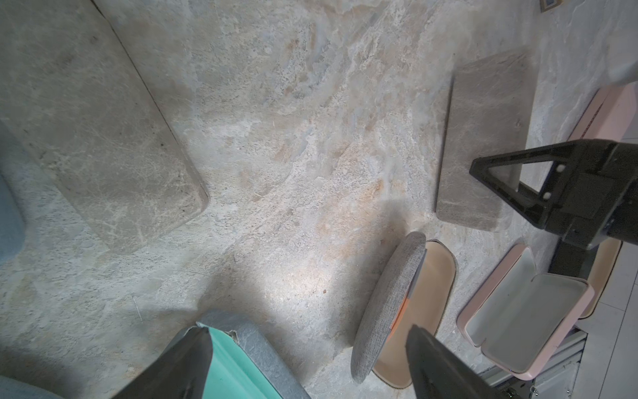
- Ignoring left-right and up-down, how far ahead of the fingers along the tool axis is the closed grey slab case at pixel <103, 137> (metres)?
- About 0.071 m along the axis.
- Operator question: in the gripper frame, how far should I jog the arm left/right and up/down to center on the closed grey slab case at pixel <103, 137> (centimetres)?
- Aligning the claw with the closed grey slab case at pixel <103, 137> in the gripper's frame takes 12.1 cm to the left and 6.4 cm up.
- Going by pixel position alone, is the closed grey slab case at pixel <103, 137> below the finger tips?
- No.
